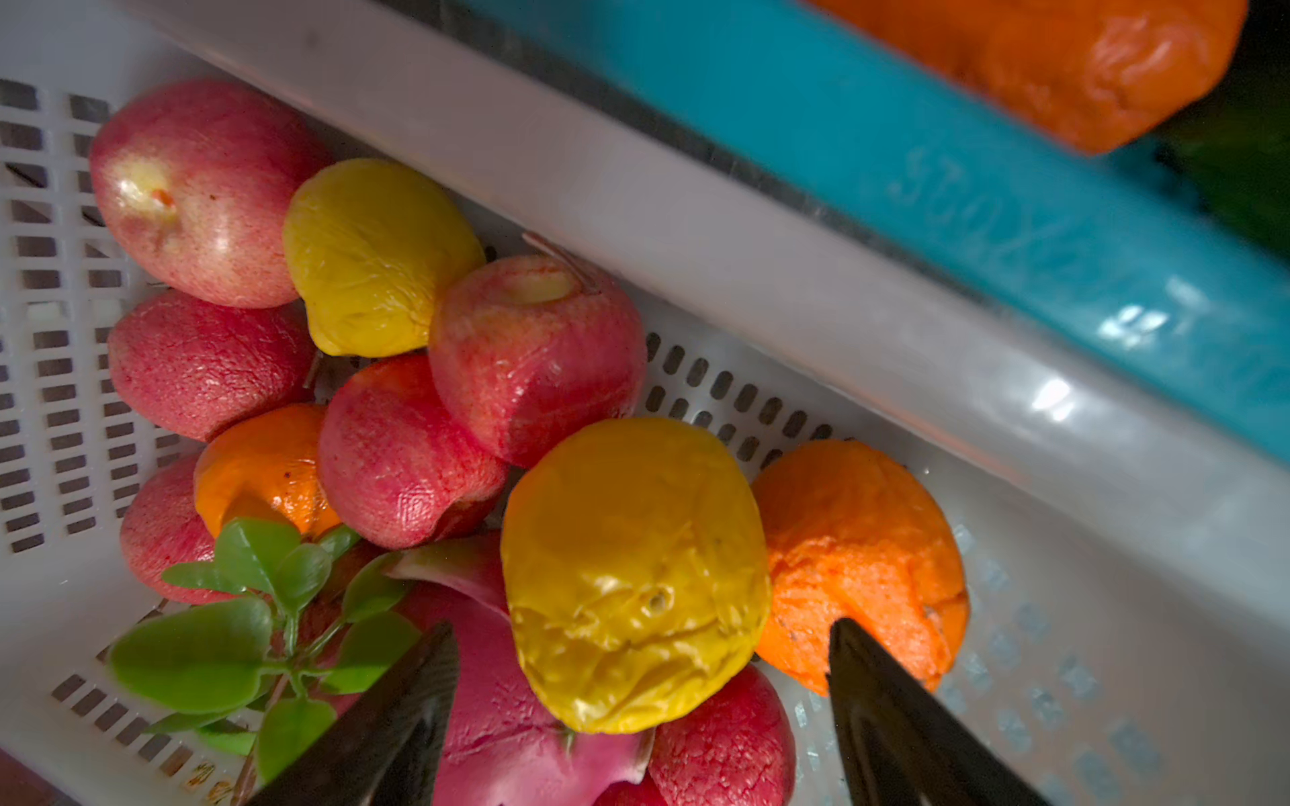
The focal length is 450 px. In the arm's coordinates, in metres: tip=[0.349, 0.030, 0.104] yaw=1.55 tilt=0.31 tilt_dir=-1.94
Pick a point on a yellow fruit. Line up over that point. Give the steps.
Yellow fruit: at (613, 516)
Going straight down, the gripper lands at: (633, 649)
Offset right in the picture ≈ -0.007 m
Offset up in the picture ≈ 0.025 m
Picture right, in the arm's axes = (cos(yaw), sin(yaw)) = (cos(1.55), sin(1.55)) = (0.021, 1.000)
Picture up, in the arm's axes = (-sin(yaw), cos(yaw)) = (-1.000, 0.021)
Move = offset right * picture right + offset up * picture up = -0.007 * (0.021, 1.000) + 0.025 * (-1.000, 0.021) = (-0.025, -0.006) m
Target = tip + move = (0.349, 0.030) + (-0.025, -0.006) = (0.324, 0.024) m
Length of the move = sqrt((-0.025)^2 + (-0.006)^2) = 0.026 m
Already lined up (within 0.02 m)? 0.026 >= 0.02, so no
